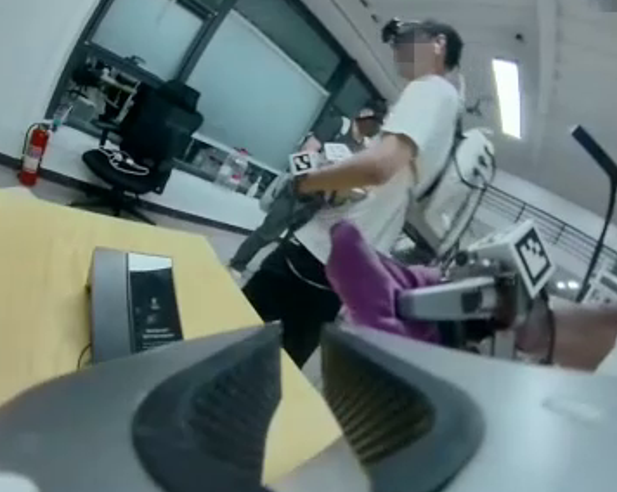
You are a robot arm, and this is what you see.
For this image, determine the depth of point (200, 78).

74.8 in.

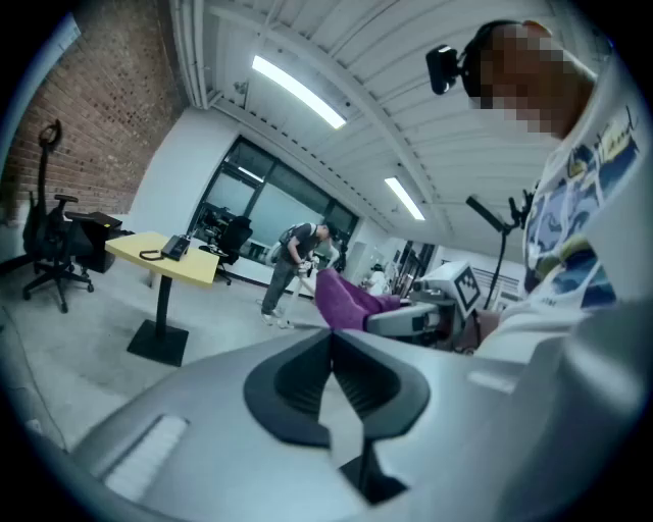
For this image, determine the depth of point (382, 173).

91.9 in.

